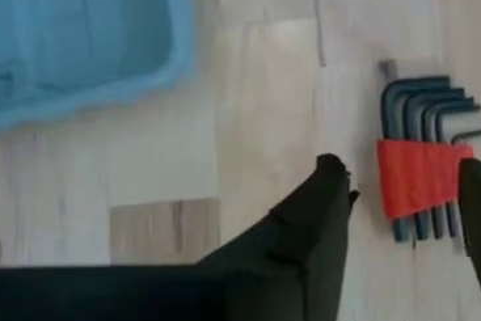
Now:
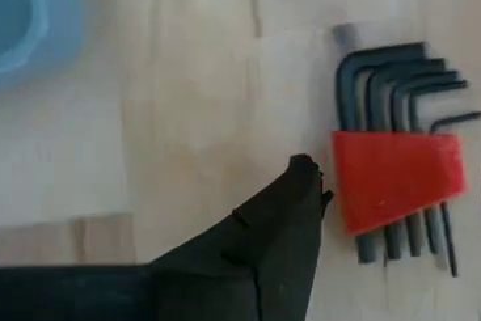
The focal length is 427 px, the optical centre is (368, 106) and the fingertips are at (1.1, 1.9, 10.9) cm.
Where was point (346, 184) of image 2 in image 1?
[386, 179]
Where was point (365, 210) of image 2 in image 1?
[401, 200]
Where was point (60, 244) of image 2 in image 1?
[163, 220]
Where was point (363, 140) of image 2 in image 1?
[400, 147]
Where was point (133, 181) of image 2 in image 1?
[221, 173]
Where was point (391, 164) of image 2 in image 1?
[420, 166]
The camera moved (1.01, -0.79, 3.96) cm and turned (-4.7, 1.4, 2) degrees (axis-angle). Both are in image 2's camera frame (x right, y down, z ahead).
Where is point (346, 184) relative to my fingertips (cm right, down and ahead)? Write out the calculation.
Match in image 1: (386, 179)
Lens distortion: small
With the camera's turn undone = (386, 179) rotated by (4.7, -1.4, -2) degrees = (377, 143)
Shift in y = 143 - 184 = -41 px
Pixels from centre = 143 - 106 = 37 px
Depth = (focal length * move down - pixels from centre * move ahead) / shift = (427 * (-0.79) - 37 * 3.96) / (-41) = (-337.33 - 146.52) / (-41) = -483.85 / (-41) = 11.8 cm
Right of the camera = (x - centre x) * depth / focal length = (346 - 368) * 11.8 / 427 = -0.6 cm
Down from the camera = (y - centre y) * depth / focal length = (184 - 106) * 11.8 / 427 = 2.2 cm
Offset = (right, down, depth) - fingertips = (-0.6, 2.2, 11.8) - (1.1, 1.9, 10.9) = (-1.7, 0.3, 0.9) cm
If I closed now, would that point be between the fingertips? maybe
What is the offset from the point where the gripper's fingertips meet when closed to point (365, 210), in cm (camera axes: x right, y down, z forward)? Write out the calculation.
Match in image 1: (401, 200)
Lens distortion: small
With the camera's turn undone = (401, 200) rotated by (4.7, -1.4, -2) degrees = (393, 163)
Shift in y = 163 - 210 = -47 px
Pixels from centre = 163 - 106 = 57 px
Depth = (focal length * move down - pixels from centre * move ahead) / shift = (427 * (-0.79) - 57 * 3.96) / (-47) = (-337.33 - 225.72) / (-47) = -563.05 / (-47) = 12.0 cm
Right of the camera = (x - centre x) * depth / focal length = (365 - 368) * 12.0 / 427 = -0.1 cm
Down from the camera = (y - centre y) * depth / focal length = (210 - 106) * 12.0 / 427 = 2.9 cm
Offset = (right, down, depth) - fingertips = (-0.1, 2.9, 12.0) - (1.1, 1.9, 10.9) = (-1.2, 1.0, 1.1) cm
If I closed now, would that point be between the fingertips? maybe
